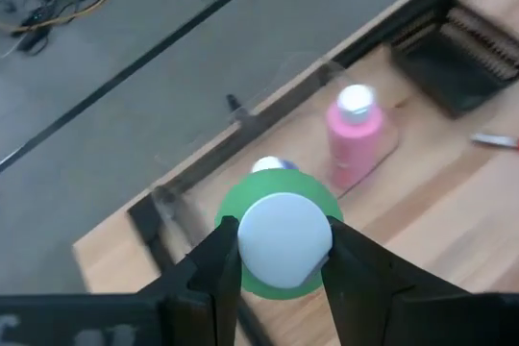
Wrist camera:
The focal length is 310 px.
**Question:** How much is the width of the white cap at <284, 230>? Answer in a sentence.
**Answer:** I'd say 2.6 centimeters.

**Question:** The white cap at <284, 230> is how far from the camera? Tell me briefly.
**Answer:** Roughly 8.9 centimeters from the viewpoint.

